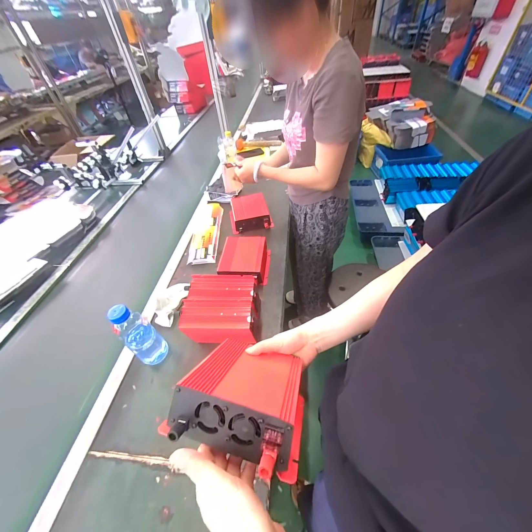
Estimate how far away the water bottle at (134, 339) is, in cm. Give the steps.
Opposite edges: (111, 307), (164, 360)
Real span ≈ 18.3 cm
Span in pixels = sqrt((164 - 111)^2 + (360 - 307)^2) = 75 px
Focal length ≈ 250 px
Distance = focal length * real span / span in pixels = 250 * 18.3 / 75 = 61.0 cm
